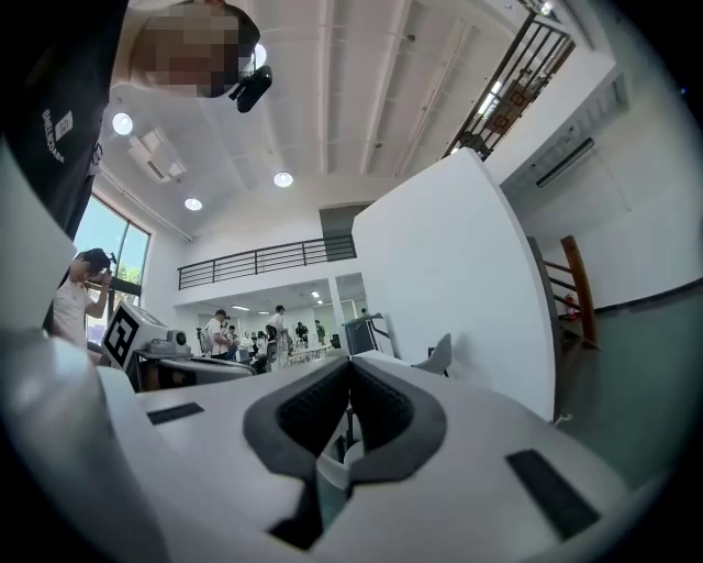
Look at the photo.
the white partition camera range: 1.34 meters
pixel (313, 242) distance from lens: 4.94 meters
